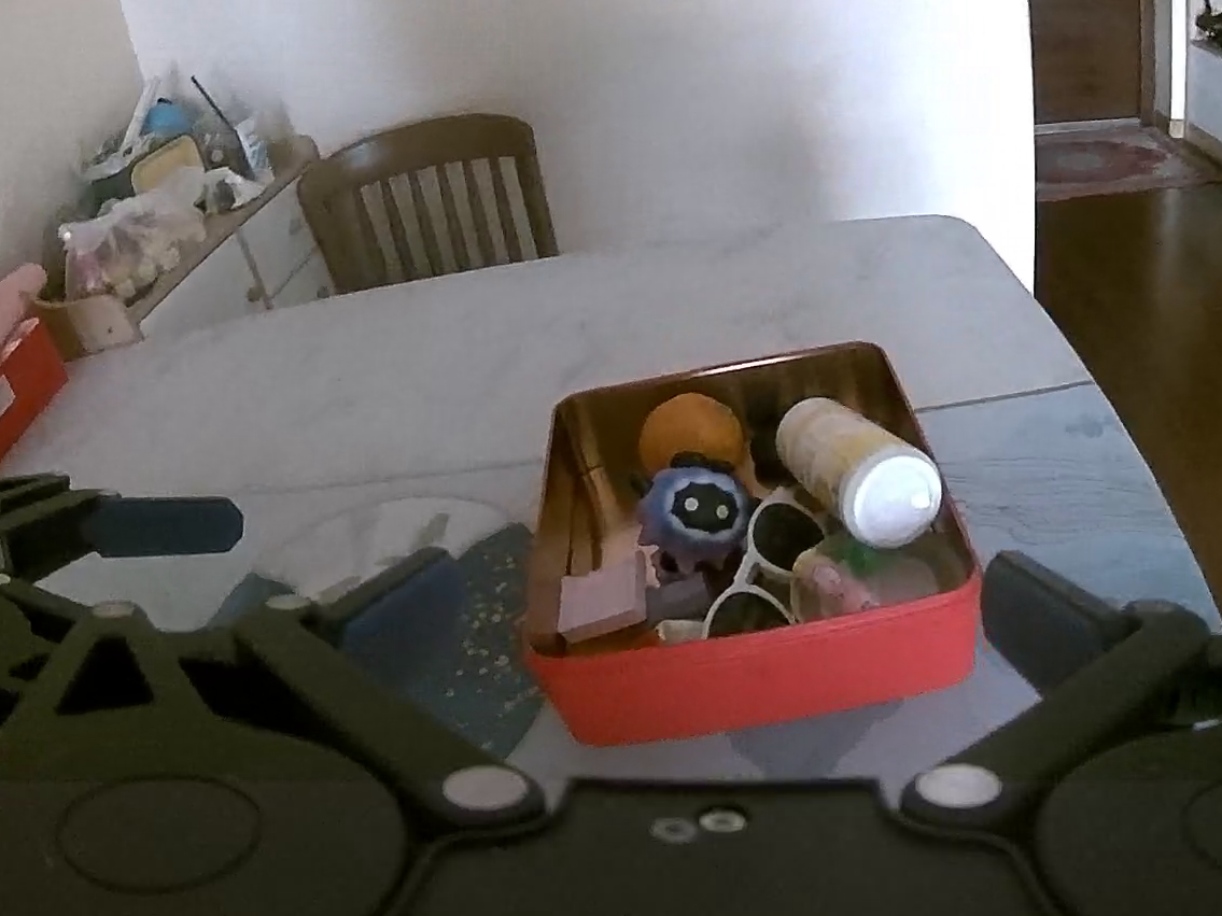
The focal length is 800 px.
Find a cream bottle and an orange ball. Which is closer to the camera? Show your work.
Cream bottle: at (856, 461), depth: about 32.4 cm
Orange ball: at (691, 431), depth: about 40.4 cm
Compare the depths: 32.4 < 40.4
Answer: cream bottle
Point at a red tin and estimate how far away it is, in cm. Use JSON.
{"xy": [764, 676], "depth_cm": 29.6}
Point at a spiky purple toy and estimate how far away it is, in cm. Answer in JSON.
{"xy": [691, 506], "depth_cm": 36.1}
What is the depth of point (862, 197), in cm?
138.7
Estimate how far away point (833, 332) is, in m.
0.562
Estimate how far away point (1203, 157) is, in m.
2.486
